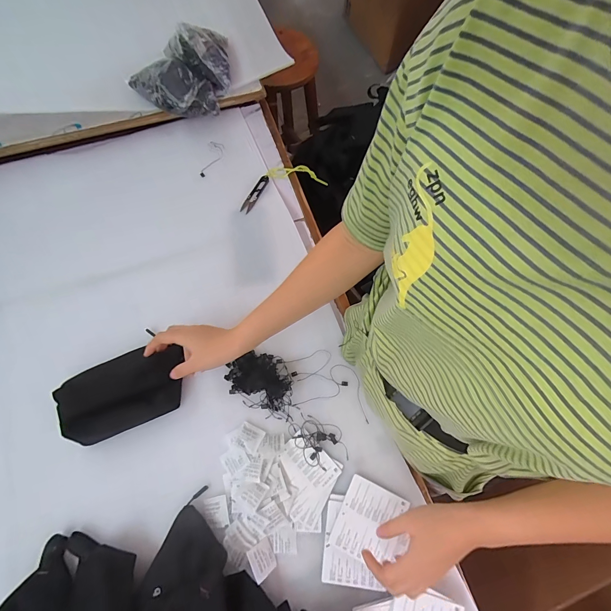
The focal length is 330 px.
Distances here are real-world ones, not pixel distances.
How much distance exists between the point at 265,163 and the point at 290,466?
23.66 inches

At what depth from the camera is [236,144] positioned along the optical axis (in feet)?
2.362

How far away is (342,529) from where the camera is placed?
472 millimetres

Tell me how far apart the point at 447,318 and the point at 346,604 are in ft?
1.456

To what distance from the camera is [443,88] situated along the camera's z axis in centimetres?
19.7

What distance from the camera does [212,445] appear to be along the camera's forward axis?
522 mm

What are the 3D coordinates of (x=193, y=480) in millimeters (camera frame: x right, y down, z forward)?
(-173, 270, 502)

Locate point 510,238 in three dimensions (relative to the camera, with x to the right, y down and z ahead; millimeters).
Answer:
(118, -39, 188)

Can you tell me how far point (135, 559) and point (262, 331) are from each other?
352 mm

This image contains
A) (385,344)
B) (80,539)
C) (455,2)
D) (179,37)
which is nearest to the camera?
(455,2)

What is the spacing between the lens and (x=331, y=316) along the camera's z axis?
0.574 m

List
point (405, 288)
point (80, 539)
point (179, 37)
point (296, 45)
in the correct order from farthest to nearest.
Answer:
point (296, 45), point (179, 37), point (80, 539), point (405, 288)

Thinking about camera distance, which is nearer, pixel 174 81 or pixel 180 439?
pixel 180 439

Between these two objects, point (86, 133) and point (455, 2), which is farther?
point (86, 133)

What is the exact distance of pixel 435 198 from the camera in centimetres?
21.7

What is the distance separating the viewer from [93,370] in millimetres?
526

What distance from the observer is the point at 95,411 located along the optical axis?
1.567 ft

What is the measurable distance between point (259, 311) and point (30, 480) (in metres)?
0.469

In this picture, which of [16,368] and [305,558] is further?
[16,368]

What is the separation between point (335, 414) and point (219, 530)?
23.7 cm

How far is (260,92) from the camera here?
739 millimetres

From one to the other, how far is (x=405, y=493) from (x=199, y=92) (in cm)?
83.5

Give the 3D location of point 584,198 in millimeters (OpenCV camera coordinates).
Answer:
(140, -54, 163)
